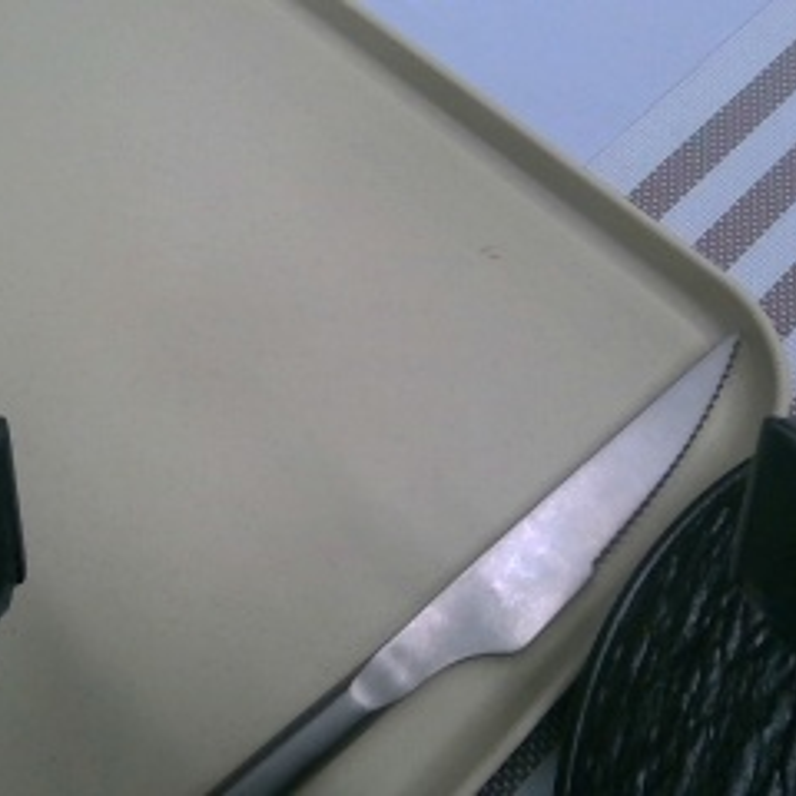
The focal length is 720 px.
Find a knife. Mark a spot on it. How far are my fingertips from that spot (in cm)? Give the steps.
Where the fingertips would meet: pixel (364, 439), depth ≈ 11.2 cm
Knife: pixel (532, 582), depth ≈ 16.7 cm
Forward = object depth - fingertip depth = 16.7 - 11.2 = 5.5 cm
Right of the fingertips ≈ 4.3 cm
Down from the fingertips ≈ 3.6 cm
Straight-line distance = √(forward² + right² + down²) = √(5.5² + 4.3² + 3.6²) = 7.9 cm
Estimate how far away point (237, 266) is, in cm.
20.3
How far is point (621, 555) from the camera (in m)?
0.168
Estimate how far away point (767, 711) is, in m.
0.146
